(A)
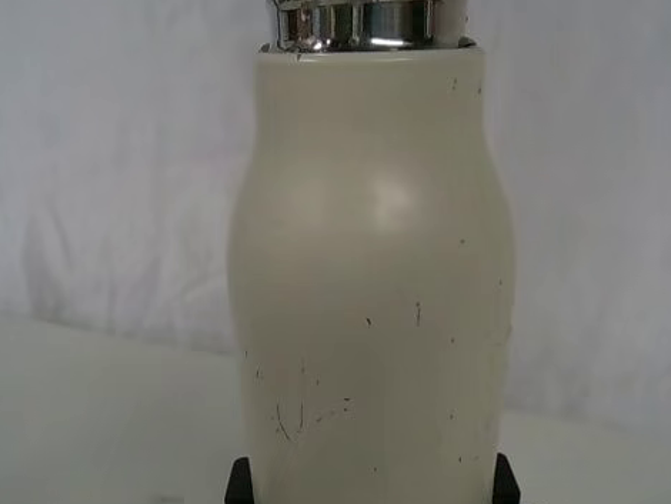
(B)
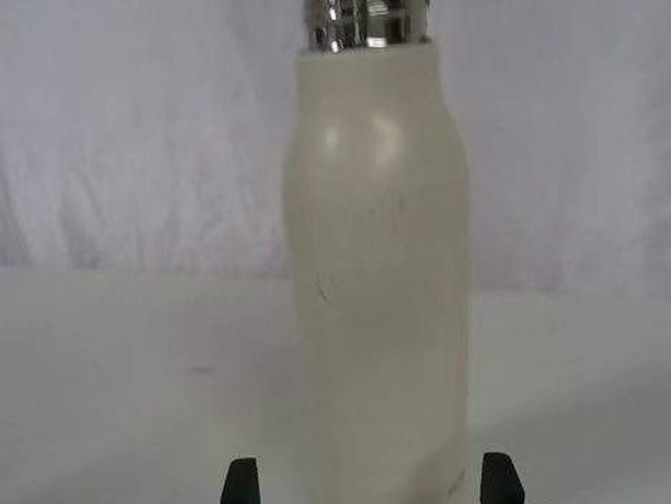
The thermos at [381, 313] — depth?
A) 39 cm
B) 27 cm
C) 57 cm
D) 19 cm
D)
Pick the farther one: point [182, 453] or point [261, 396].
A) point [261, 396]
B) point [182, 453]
A)
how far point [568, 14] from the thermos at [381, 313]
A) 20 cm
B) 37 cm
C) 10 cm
B)
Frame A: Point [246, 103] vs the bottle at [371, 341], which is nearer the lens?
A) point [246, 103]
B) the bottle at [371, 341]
B)
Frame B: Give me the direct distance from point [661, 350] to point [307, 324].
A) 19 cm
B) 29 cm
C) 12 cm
B)
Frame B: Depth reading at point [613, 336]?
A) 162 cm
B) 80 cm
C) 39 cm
C)
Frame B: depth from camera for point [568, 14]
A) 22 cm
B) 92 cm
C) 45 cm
C)
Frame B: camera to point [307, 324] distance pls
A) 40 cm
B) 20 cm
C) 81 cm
B)
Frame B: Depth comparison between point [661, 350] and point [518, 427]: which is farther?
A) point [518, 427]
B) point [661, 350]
B)
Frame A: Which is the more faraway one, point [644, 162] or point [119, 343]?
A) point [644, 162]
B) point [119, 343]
B)
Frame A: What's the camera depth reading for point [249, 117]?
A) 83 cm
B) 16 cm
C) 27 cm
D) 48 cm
D)
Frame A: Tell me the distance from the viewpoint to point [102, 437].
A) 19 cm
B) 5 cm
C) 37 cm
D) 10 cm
C)
